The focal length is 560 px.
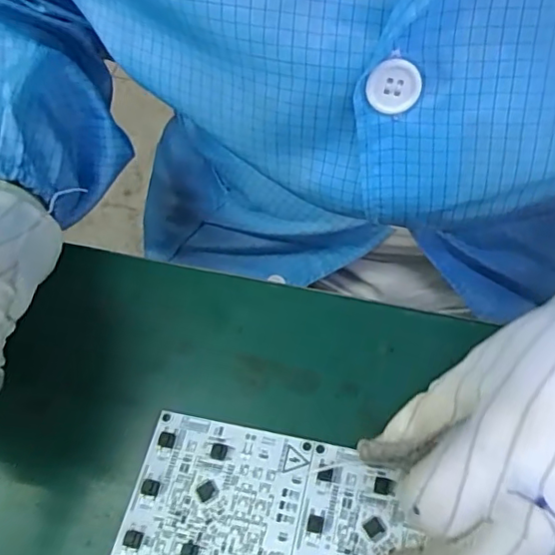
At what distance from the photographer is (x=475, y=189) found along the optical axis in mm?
222

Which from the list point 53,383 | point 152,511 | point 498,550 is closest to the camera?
point 498,550

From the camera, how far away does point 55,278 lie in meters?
0.28

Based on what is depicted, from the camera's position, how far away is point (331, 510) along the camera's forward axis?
0.755ft

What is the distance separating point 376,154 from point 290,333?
0.312 ft

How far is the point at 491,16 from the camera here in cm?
18.1

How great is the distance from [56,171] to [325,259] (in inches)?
6.30

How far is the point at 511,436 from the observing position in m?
0.17

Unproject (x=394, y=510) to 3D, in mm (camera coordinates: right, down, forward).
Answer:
(48, 96, 227)

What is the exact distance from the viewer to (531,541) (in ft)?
0.55

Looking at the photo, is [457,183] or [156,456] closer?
[457,183]

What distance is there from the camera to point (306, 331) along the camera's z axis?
269mm

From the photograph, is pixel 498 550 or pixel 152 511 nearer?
pixel 498 550

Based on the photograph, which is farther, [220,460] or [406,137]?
[220,460]

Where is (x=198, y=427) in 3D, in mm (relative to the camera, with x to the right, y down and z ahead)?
(-35, 67, 253)

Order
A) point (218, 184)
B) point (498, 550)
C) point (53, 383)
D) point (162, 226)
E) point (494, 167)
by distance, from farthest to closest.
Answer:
point (162, 226)
point (218, 184)
point (53, 383)
point (494, 167)
point (498, 550)

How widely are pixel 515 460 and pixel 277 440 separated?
10.9cm

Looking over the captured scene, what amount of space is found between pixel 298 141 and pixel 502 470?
0.15 metres

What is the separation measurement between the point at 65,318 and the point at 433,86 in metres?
0.20

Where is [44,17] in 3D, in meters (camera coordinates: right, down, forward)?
(-0.132, -0.148, 0.330)

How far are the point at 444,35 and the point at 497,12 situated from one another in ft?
0.06

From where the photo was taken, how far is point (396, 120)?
21.2 centimetres

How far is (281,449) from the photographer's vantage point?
0.804ft
